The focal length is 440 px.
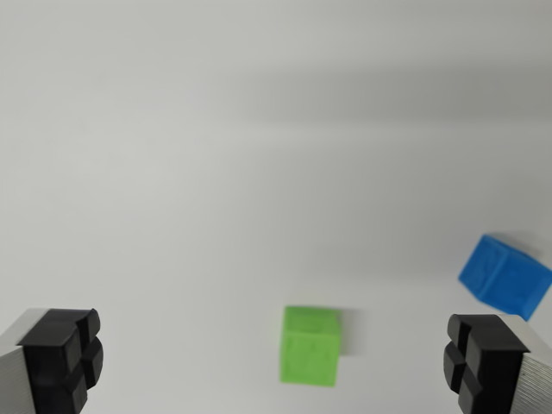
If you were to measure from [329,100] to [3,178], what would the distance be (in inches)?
12.85

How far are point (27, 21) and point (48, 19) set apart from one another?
0.020 meters

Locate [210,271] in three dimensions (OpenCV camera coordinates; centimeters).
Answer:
(-7.6, 6.5, 45.5)

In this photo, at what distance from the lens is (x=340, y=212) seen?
441 millimetres

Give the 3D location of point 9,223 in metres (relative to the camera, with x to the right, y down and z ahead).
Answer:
(-0.275, 0.015, 0.443)

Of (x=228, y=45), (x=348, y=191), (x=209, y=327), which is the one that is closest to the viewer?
(x=228, y=45)

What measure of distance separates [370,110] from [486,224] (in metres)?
0.166

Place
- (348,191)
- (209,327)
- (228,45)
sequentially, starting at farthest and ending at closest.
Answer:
1. (209,327)
2. (348,191)
3. (228,45)

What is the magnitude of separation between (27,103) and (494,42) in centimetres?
43.8

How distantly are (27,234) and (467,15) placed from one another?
18.59 inches

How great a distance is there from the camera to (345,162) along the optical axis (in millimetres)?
429

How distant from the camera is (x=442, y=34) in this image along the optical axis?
0.401 meters

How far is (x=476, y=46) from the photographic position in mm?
403

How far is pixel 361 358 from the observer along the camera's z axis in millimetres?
478

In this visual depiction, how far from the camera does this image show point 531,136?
42.3 centimetres

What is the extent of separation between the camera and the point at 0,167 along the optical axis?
430 mm

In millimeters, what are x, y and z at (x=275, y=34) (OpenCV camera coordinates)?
(-6, -159, 401)

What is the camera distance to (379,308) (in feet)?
1.524

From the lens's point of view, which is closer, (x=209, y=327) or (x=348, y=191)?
(x=348, y=191)

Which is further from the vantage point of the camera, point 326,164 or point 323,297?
point 323,297

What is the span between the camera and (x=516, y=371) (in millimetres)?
91

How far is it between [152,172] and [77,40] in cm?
13.6
